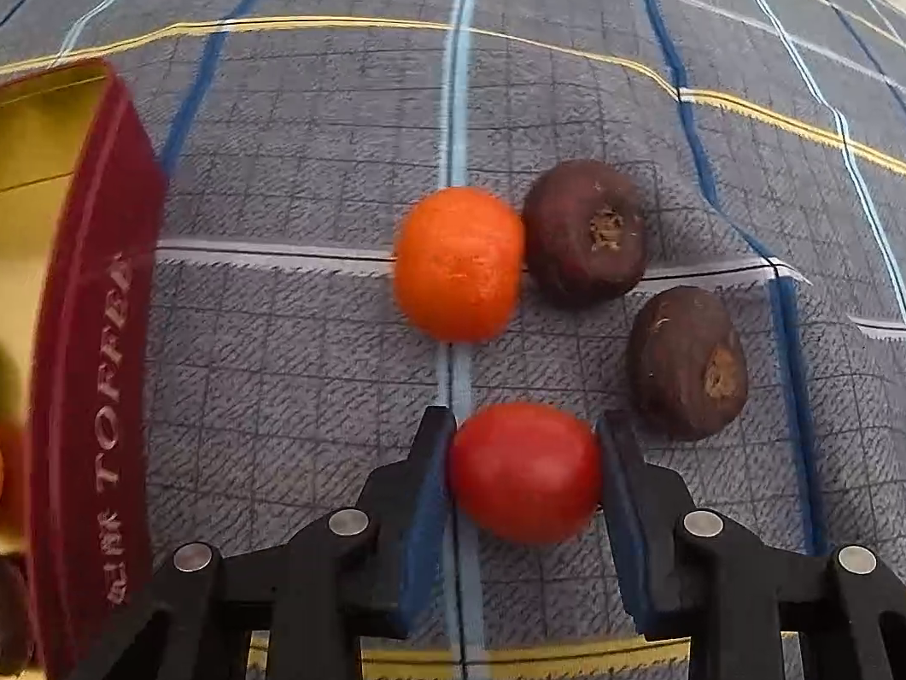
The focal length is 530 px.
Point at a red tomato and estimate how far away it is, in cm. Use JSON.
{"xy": [523, 461], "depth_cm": 9.9}
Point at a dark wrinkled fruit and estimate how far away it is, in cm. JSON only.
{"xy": [684, 354], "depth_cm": 12.2}
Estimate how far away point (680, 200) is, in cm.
16.2
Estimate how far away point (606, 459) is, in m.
0.10
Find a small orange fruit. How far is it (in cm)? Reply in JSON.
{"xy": [461, 242], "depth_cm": 11.6}
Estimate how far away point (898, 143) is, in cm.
26.0
